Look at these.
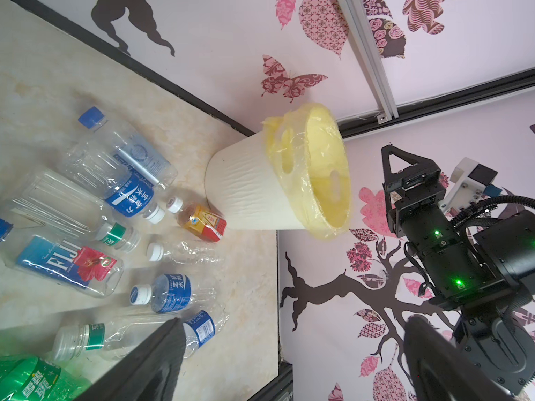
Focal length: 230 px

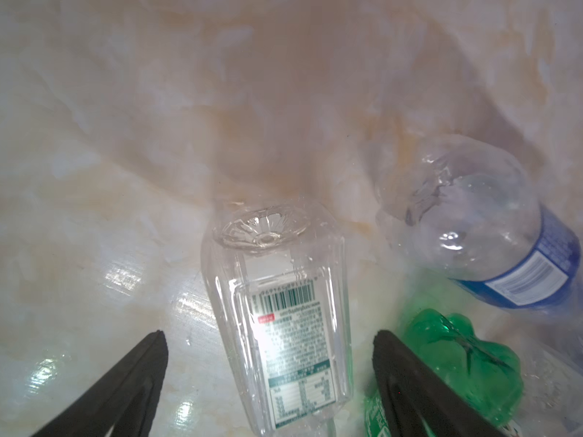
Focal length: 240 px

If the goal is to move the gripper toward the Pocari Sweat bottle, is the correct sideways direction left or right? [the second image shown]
Right
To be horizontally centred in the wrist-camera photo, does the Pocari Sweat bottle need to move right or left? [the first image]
Right
